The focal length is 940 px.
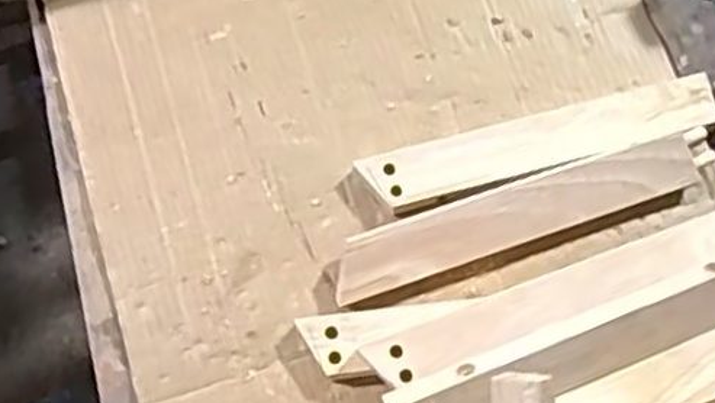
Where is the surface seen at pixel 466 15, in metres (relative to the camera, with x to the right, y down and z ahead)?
(0.090, -0.154, 0.767)

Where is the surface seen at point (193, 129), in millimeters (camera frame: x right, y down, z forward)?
(-129, -56, 735)

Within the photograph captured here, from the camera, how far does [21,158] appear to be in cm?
147.4

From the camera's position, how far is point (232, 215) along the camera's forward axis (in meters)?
0.720

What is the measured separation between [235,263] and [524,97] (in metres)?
0.264

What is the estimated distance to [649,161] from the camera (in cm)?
70.9

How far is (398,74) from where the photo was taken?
0.754 metres

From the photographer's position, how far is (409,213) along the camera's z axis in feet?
2.333

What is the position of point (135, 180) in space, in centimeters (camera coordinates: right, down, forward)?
(-17.1, -1.6, 72.3)

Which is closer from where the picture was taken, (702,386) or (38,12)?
(702,386)

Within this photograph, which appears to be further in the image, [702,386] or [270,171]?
[270,171]

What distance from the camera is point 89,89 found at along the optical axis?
29.11 inches

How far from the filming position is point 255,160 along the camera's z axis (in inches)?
28.82

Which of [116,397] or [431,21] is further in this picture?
[431,21]

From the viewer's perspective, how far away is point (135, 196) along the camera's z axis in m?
0.721

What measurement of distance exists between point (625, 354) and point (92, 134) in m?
0.433

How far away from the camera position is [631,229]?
2.390 feet

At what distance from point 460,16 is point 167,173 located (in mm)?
269

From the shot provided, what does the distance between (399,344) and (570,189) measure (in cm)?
17.4

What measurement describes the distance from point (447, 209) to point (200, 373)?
220mm

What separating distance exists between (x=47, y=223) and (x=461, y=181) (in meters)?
0.946
